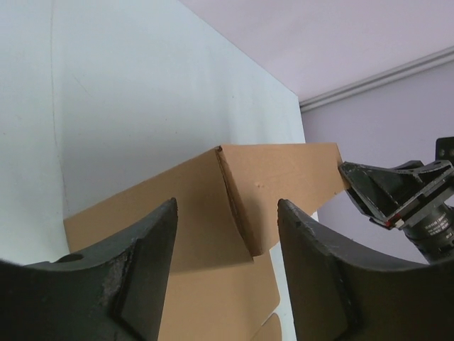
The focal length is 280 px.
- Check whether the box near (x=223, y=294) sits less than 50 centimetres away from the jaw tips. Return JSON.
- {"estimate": true}
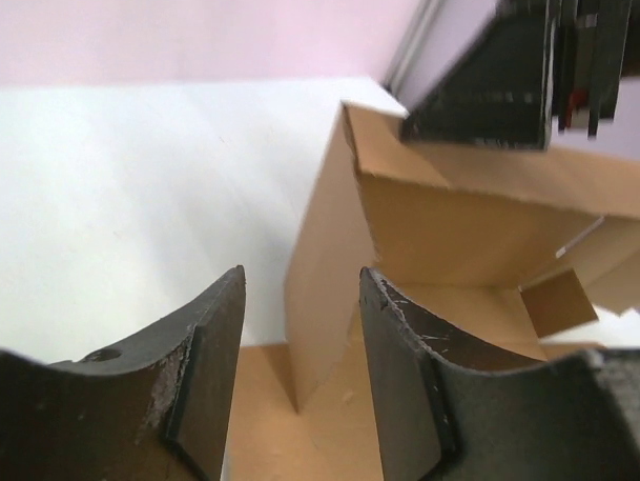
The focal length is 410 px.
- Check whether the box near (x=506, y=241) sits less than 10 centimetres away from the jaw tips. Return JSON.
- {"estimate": false}
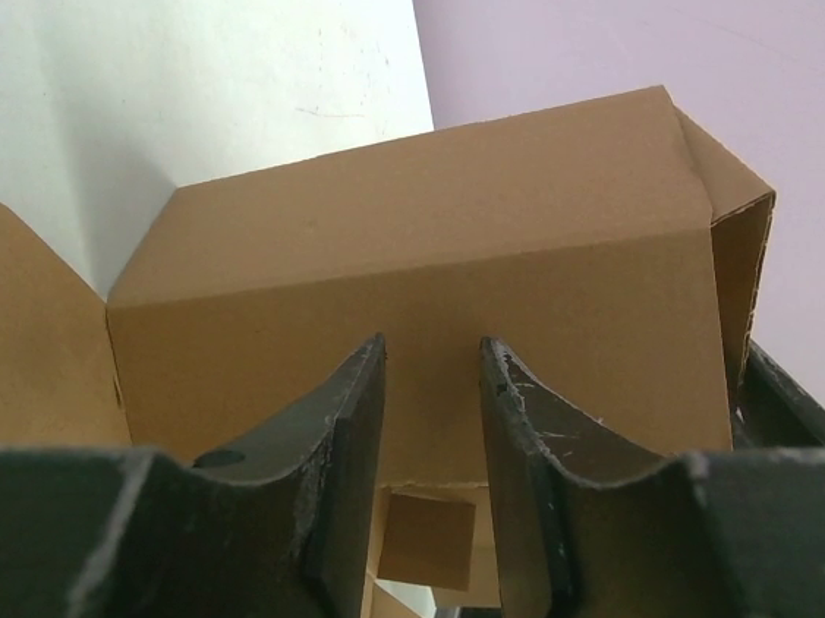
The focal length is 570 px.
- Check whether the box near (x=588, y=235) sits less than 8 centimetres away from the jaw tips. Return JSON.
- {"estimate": true}
